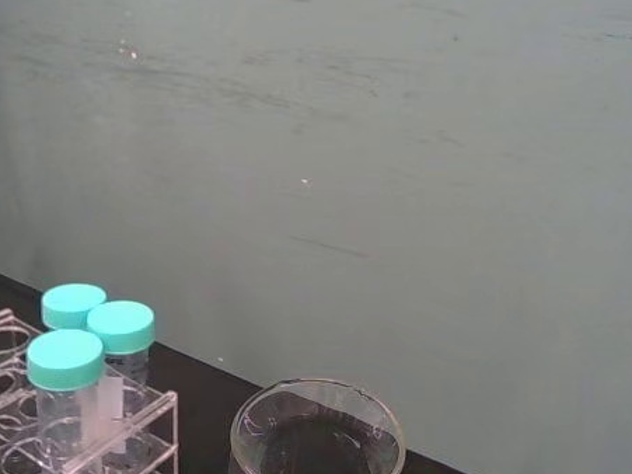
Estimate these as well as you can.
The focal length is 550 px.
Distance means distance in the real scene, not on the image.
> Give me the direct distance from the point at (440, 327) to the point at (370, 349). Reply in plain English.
It comes to 119 mm.
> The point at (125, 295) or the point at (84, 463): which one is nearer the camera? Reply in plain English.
The point at (84, 463) is in front.
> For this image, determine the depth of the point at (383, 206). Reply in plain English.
Its depth is about 739 mm.
